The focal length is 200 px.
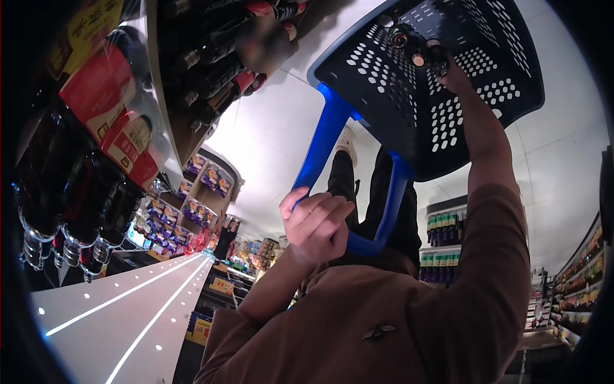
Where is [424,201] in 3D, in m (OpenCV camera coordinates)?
(1.143, 0.048, 1.821)

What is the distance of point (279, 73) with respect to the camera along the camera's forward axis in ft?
3.297

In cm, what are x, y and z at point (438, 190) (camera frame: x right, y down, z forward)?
(109.1, -6.0, 149.6)

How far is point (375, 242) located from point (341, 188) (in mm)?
500

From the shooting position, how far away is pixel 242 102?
1351 mm

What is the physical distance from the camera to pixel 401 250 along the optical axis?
46.4 centimetres

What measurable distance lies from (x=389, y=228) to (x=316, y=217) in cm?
19.5

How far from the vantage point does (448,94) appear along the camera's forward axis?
0.456m

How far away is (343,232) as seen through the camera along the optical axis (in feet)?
0.926

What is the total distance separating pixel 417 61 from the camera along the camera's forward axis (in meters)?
0.409

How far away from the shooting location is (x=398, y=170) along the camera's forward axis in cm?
40.4

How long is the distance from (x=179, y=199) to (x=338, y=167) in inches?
94.26

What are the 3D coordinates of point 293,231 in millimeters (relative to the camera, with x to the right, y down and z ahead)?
(-28, 46, 262)

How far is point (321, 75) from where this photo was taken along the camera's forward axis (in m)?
0.302

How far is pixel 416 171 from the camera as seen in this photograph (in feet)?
1.488

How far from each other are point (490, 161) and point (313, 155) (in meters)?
0.274
